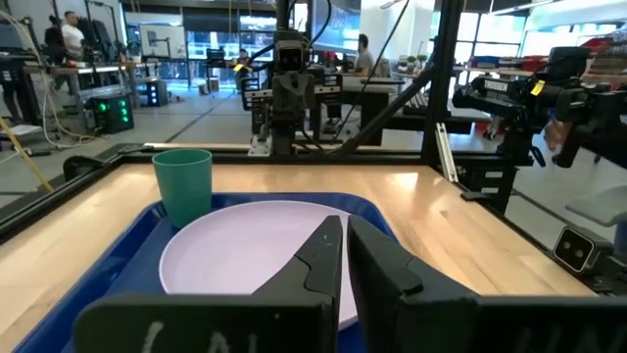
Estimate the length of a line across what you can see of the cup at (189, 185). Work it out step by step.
Actual span ≈ 6.8 cm
Opposite edges: (161, 192), (210, 180)
Span in the image = √((210 − 161)² + (192 − 180)²) = 50 px
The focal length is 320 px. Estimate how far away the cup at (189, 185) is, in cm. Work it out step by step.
Distance = focal length × actual span ÷ span in the image = 320 × 6.8 ÷ 50 = 43.5 cm
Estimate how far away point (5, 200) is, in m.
2.31
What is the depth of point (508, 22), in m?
4.43
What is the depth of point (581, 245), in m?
0.38
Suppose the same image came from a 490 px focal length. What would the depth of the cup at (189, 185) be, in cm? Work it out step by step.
Distance = focal length × actual span ÷ span in the image = 490 × 6.8 ÷ 50 = 66.6 cm
